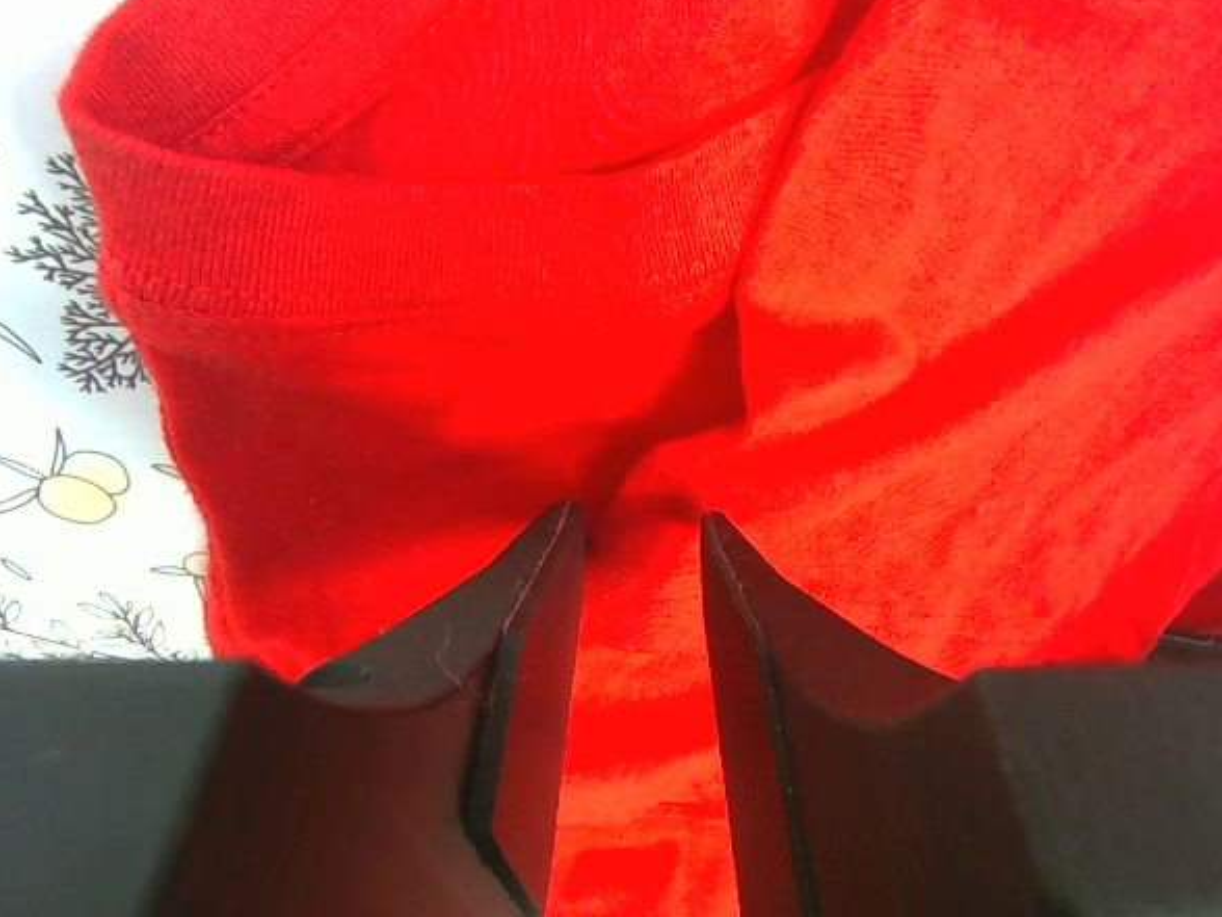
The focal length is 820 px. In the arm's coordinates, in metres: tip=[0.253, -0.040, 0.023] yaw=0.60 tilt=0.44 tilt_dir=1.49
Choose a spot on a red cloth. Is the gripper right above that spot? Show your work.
Red cloth: at (892, 242)
Going straight down, the gripper lands at: (631, 517)
Gap right in the picture ≈ 0.044 m
Gap up in the picture ≈ 0.049 m
Picture right, in the arm's axes = (cos(yaw), sin(yaw)) = (cos(0.60), sin(0.60)) = (0.825, 0.565)
Picture up, in the arm's axes = (-sin(yaw), cos(yaw)) = (-0.565, 0.825)
Move = gap right · picture right + gap up · picture up = 0.044 · (0.825, 0.565) + 0.049 · (-0.565, 0.825) = (0.009, 0.065) m
New position = tip + move = (0.253, -0.040) + (0.009, 0.065) = (0.262, 0.025) m
Distance to move = √(0.009² + 0.065²) = 0.066 m
Lined up (within 0.02 m)? 0.066 ≥ 0.02, so no
